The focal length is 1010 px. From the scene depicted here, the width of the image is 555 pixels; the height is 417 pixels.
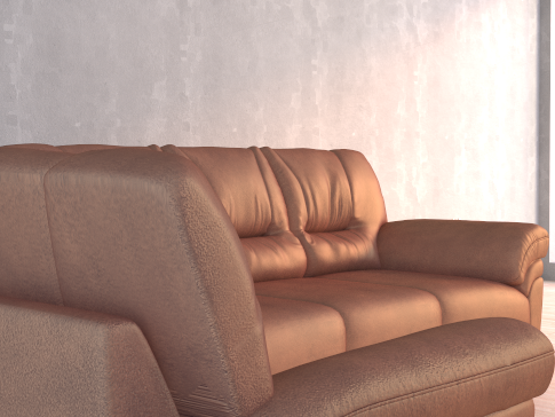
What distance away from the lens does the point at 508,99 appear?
760 cm

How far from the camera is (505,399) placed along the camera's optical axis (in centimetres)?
170

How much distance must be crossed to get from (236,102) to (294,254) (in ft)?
5.29

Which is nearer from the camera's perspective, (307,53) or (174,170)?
(174,170)

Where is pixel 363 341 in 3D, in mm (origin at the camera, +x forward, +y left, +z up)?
(3292, -271, -425)

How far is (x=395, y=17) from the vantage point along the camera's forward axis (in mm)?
6463

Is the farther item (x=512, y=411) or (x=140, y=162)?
(x=512, y=411)

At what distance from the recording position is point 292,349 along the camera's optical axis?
3.01 m

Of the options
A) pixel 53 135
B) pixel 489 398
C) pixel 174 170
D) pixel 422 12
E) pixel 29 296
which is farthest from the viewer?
pixel 422 12

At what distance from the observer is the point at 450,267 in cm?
425

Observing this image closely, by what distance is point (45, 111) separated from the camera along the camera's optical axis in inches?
174

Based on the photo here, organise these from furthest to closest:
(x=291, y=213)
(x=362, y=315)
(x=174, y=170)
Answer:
(x=291, y=213) → (x=362, y=315) → (x=174, y=170)

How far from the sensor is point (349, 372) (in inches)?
56.1

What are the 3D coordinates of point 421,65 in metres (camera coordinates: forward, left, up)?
(6.71, -0.94, 0.93)

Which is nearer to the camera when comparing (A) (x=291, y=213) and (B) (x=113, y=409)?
(B) (x=113, y=409)

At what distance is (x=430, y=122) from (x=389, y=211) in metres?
0.74

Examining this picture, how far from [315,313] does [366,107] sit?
3269 mm

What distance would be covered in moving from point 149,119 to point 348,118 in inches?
63.4

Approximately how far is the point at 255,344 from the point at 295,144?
4.49 m

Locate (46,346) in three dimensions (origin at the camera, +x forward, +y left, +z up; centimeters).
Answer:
(133, 31, -18)

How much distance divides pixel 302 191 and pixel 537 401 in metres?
1.21

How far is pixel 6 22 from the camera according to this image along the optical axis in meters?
4.26

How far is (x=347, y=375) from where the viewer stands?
1418mm
